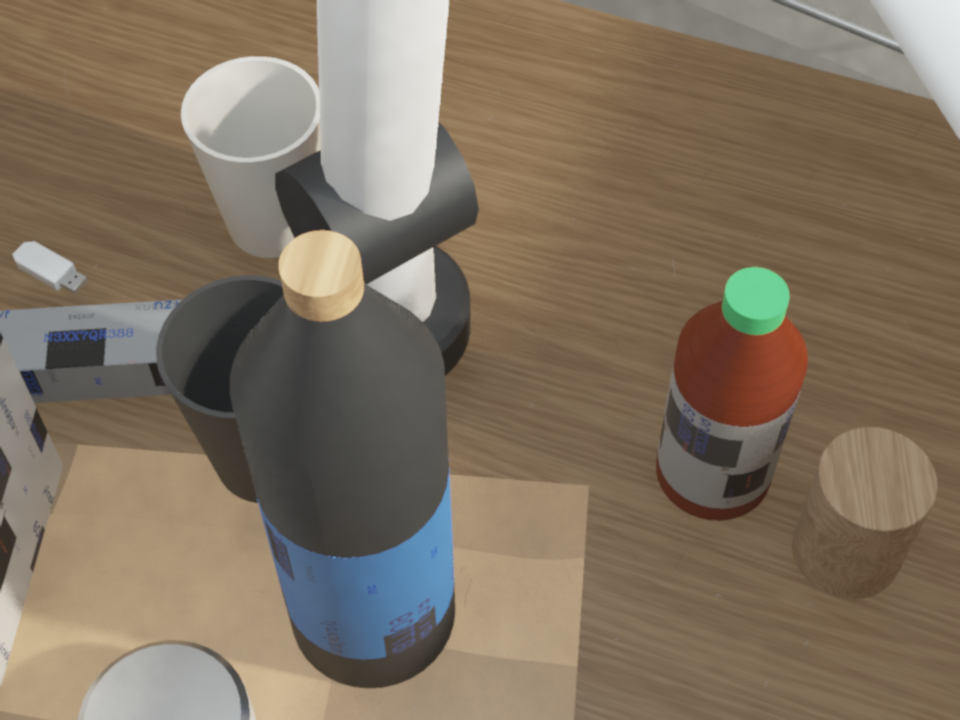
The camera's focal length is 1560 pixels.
1. Is the distance from the camera to the spot at pixel (198, 310) smaller than the distance from the camera to the bottle at (350, 466)? Answer yes or no.
no
2. With the cylinder at (863, 512) as zero, what's the depth of the spot at pixel (72, 318)? Answer in inches.
5 in
3. Depth estimate for the spot at pixel (313, 613), please. Answer in inches.
29 in
4. Depth reading at the cup at (252, 126)? Answer in inches.
37 in
5. Which one is less deep in the scene, the spot at pixel (824, 302) or the spot at pixel (413, 11)?
the spot at pixel (413, 11)
6. need distance the cylinder at (863, 512) to the bottle at (350, 466)
Answer in inches.
11 in
7. Tell me how far it is between the spot at pixel (198, 310) and the cup at (252, 126). Answer in inches.
7 in
